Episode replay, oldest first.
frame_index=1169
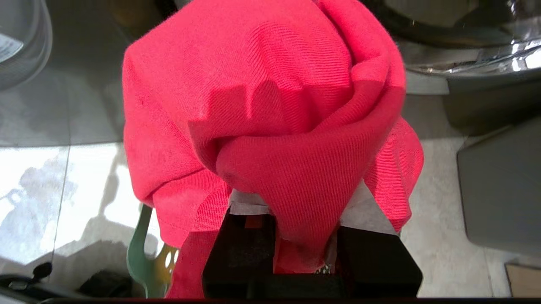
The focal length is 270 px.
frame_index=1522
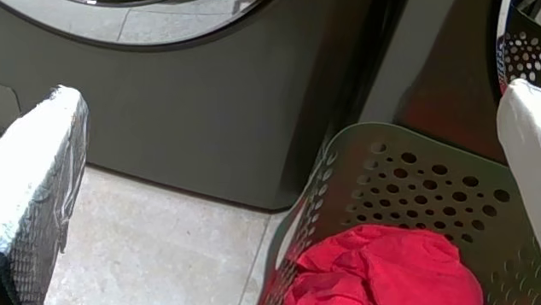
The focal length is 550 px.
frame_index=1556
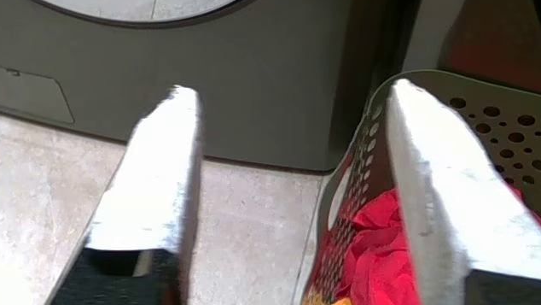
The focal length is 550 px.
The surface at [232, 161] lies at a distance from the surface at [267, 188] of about 7.6 centimetres.
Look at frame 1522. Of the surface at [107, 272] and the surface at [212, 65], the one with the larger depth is the surface at [107, 272].
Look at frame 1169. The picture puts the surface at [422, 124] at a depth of 56.9 centimetres.
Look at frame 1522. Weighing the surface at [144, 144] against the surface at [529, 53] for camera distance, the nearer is the surface at [529, 53].
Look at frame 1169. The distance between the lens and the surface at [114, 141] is 65.4 centimetres.
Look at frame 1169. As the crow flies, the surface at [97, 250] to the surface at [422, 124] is 76.0 centimetres.
